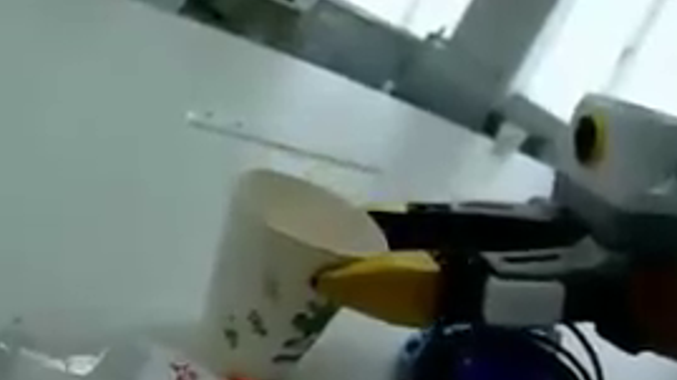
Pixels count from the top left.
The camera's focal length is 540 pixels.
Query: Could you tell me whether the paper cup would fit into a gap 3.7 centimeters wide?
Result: No.
